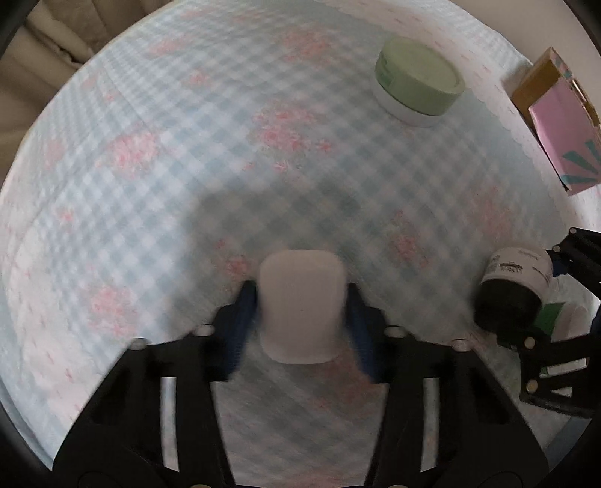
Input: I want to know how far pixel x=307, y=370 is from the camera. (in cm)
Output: Roughly 10 centimeters from the viewpoint.
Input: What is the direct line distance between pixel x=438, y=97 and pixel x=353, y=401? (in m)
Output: ~0.19 meters
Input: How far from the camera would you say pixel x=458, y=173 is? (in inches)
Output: Maybe 5 inches.
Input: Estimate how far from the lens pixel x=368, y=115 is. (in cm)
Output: That's 13 centimeters.
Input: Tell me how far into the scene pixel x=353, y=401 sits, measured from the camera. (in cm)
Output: The depth is 10 centimeters.
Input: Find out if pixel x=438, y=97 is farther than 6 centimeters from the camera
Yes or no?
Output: Yes
